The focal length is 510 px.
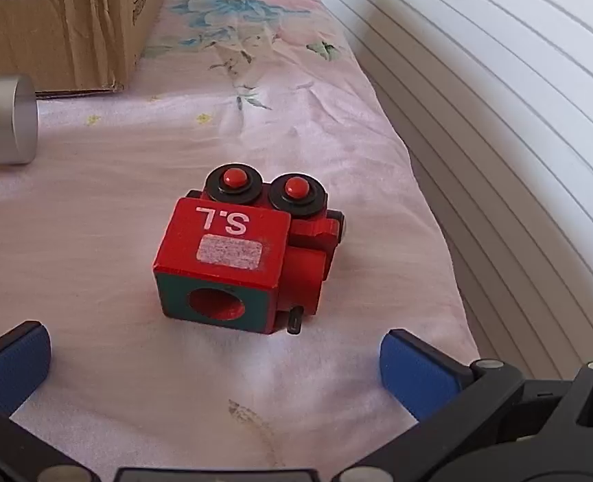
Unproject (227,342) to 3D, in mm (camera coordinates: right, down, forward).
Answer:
(-20, 31, 153)

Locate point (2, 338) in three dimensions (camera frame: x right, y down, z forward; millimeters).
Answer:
(-67, 24, 104)

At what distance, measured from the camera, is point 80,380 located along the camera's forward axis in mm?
136

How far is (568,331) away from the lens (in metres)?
0.315

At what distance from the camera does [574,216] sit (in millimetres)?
300

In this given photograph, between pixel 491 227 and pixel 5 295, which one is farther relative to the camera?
pixel 491 227

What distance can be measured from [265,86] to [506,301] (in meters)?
0.253

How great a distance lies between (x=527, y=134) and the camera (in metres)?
0.332

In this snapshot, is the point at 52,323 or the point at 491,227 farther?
the point at 491,227

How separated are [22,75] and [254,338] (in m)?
0.142

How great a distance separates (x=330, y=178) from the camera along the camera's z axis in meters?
0.210

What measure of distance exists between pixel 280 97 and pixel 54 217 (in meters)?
0.127

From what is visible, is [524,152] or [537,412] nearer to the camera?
[537,412]

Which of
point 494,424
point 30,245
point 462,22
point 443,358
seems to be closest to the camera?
point 494,424

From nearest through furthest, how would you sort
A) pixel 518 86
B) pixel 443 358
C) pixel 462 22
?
1. pixel 443 358
2. pixel 518 86
3. pixel 462 22

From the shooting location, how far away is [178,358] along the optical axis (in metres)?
0.147

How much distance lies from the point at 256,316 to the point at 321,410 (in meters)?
0.033

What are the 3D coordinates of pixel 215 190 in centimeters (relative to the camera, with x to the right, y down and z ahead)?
(-2.6, -1.6, 16.2)

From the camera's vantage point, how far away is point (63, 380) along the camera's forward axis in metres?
0.135

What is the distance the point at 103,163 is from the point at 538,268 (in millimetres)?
295

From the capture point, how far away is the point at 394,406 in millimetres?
142

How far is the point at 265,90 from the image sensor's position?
0.842 feet

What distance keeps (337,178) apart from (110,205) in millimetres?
92
